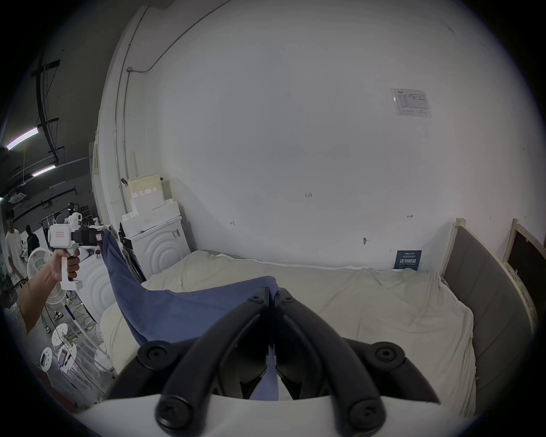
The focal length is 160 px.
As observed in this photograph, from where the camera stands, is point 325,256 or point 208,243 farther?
point 208,243

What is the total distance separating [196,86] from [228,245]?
150.0cm

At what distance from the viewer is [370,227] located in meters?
0.82

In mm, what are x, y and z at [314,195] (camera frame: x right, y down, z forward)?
(240, -134, 920)

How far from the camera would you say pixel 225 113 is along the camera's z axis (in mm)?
997

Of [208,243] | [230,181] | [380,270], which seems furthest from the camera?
[208,243]

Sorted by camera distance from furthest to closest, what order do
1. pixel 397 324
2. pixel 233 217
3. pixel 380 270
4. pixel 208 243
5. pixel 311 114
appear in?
pixel 208 243
pixel 233 217
pixel 380 270
pixel 311 114
pixel 397 324

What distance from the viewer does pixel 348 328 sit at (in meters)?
0.51

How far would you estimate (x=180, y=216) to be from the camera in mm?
1435

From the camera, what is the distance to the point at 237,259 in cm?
120.7

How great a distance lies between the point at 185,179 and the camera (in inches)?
55.39

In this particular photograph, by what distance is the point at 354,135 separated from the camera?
0.71 metres

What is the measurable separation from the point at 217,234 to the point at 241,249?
286 millimetres

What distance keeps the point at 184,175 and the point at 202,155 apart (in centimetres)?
34.8

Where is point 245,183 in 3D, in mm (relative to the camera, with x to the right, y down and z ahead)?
(-192, -249, 1106)

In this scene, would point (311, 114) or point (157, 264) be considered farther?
point (157, 264)

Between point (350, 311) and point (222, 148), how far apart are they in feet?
4.24

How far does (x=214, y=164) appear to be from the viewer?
118.5 centimetres

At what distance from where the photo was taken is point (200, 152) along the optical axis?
3.995 feet

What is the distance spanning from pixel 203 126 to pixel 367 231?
143.6 cm

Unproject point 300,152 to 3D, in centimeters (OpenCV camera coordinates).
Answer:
(15.7, -37.8, 87.4)

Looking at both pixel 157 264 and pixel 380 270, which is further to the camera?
pixel 157 264

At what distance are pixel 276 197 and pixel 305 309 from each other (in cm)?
97.4
